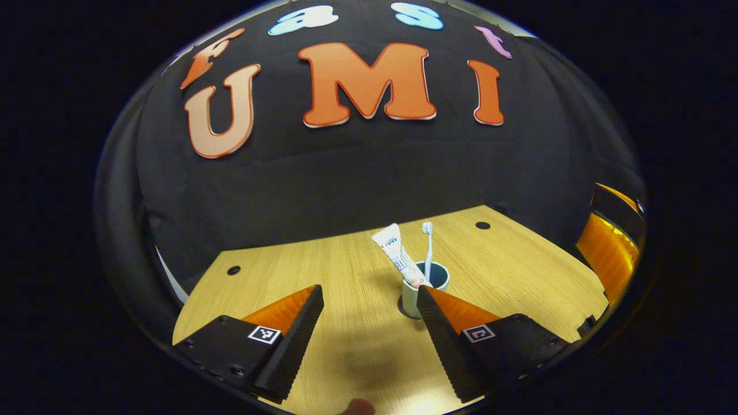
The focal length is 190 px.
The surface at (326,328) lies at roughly 33.5 cm from the camera.
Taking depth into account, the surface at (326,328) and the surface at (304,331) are 33.9 cm apart.
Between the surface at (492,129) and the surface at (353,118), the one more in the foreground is the surface at (353,118).
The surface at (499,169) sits 63.4 cm from the camera.
